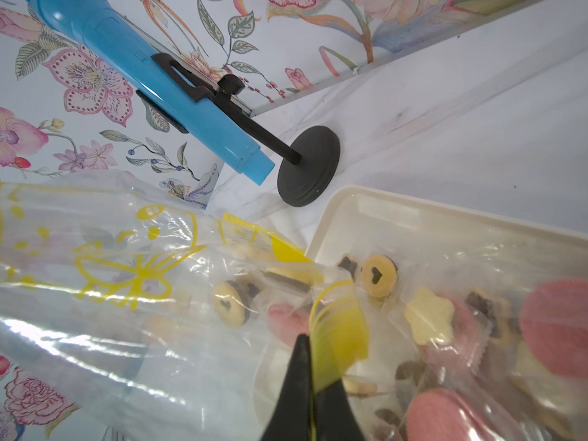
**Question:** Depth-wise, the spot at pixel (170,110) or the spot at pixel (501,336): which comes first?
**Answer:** spot at pixel (501,336)

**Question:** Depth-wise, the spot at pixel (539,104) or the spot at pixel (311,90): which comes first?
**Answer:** spot at pixel (539,104)

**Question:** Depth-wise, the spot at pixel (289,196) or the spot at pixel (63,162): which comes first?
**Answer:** spot at pixel (289,196)

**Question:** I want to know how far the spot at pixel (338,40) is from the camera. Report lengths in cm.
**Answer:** 33.4

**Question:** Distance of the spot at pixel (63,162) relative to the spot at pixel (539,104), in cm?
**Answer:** 74.8

